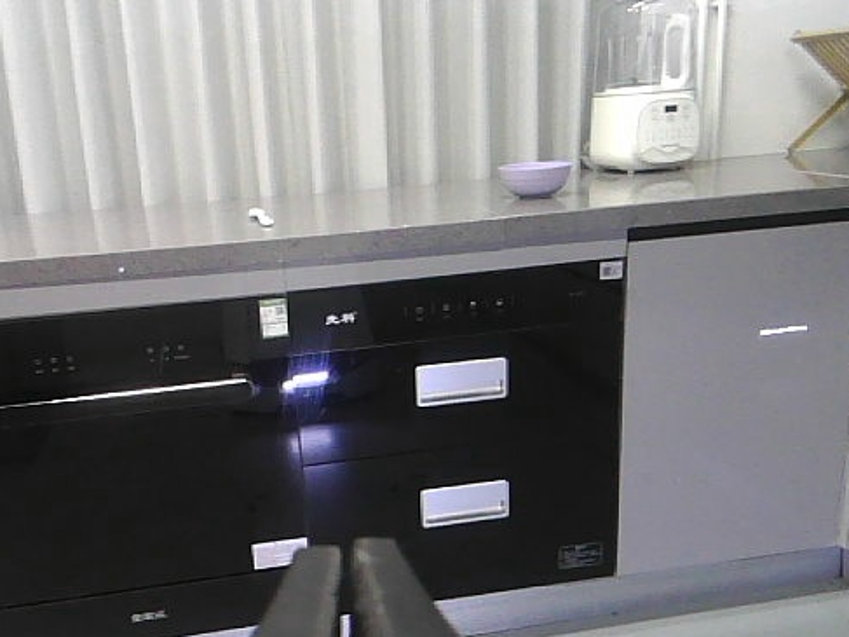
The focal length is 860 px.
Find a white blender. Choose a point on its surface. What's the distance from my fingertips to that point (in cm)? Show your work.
Where the fingertips would meet: pixel (342, 596), depth ~ 12.0 cm
White blender: pixel (644, 91), depth ~ 183.0 cm
Ahead = object depth - fingertip depth = 183.0 - 12.0 = 171.0 cm
Right of the fingertips ~ 63.8 cm
Down from the fingertips ~ -64.0 cm
Straight-line distance = sqrt(ahead**2 + right**2 + down**2) = sqrt(171.0**2 + 63.8**2 + (-64.0)**2) = 193.4 cm
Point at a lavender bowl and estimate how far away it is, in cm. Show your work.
Position in the image: (536, 178)
Opposite edges: (499, 178), (567, 178)
Apparent size = 567 - 499 = 68 px
Physical size ~ 12.0 cm
Distance from the camera = focal length * physical size / apparent size = 860 * 12.0 / 68 = 151.8 cm
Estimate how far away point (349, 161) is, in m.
1.985
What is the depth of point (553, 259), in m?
1.441
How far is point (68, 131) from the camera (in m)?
1.882
